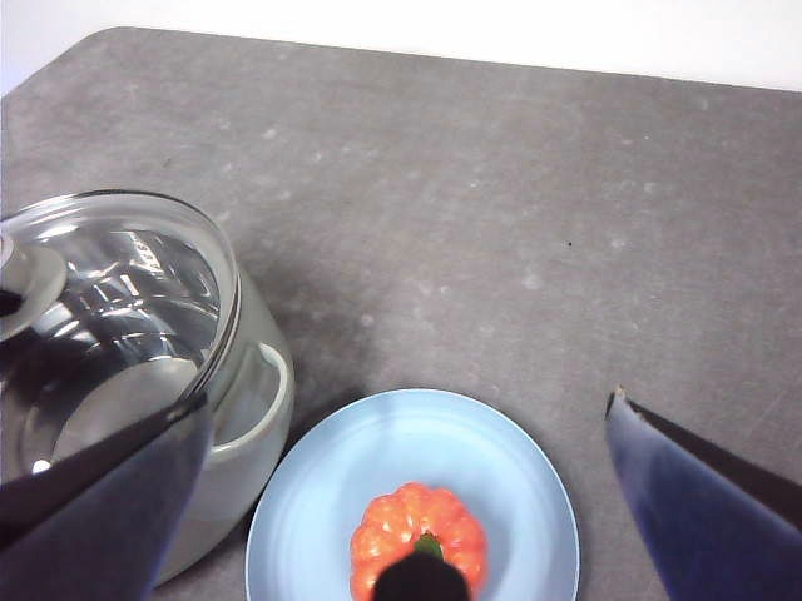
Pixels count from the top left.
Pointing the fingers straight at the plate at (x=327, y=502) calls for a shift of 6 centimetres left and 19 centimetres down.
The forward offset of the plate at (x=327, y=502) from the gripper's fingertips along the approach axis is 19 centimetres.
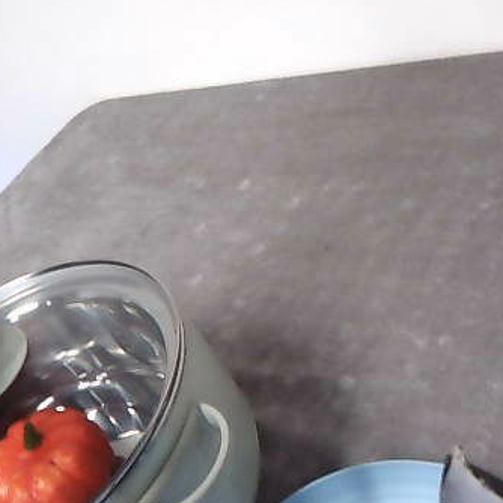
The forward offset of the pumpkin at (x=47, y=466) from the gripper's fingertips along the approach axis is 24 centimetres.
